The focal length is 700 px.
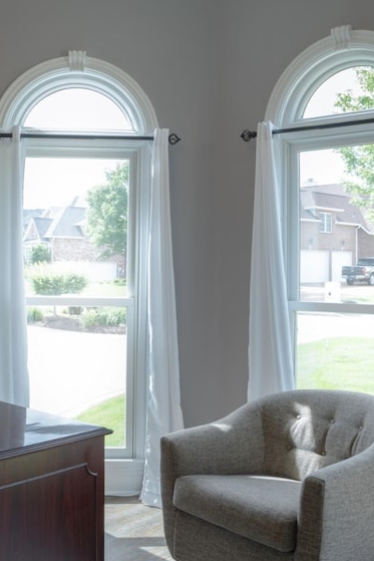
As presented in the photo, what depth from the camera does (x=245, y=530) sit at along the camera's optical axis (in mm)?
2634

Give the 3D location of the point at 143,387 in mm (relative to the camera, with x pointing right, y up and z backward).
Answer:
(-252, -619, -4112)

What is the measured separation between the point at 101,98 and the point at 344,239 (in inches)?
65.7

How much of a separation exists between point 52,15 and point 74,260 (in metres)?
1.47

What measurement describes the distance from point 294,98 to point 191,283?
1.21m

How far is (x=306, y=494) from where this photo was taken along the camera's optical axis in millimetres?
2452

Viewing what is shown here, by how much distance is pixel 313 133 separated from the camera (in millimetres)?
3757

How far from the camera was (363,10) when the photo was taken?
3563 millimetres

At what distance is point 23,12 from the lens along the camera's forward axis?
4.02 m

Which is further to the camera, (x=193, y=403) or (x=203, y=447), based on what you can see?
(x=193, y=403)

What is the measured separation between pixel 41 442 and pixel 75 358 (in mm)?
1856

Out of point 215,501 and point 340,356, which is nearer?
point 215,501

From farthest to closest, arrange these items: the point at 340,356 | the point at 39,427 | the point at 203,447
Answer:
1. the point at 340,356
2. the point at 203,447
3. the point at 39,427

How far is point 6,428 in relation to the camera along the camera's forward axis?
2508 millimetres

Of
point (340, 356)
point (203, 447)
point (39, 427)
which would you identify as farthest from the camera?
point (340, 356)

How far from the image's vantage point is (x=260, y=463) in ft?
10.5

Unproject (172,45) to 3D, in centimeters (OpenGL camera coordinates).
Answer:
(-8, 141, -408)

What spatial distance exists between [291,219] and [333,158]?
41 centimetres

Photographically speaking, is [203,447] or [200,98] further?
[200,98]

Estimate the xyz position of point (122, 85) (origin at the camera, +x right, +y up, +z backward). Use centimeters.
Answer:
(-38, 115, -404)

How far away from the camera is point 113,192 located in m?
4.17

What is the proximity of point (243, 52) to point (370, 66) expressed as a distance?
2.52ft

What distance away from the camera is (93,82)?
4.12 m
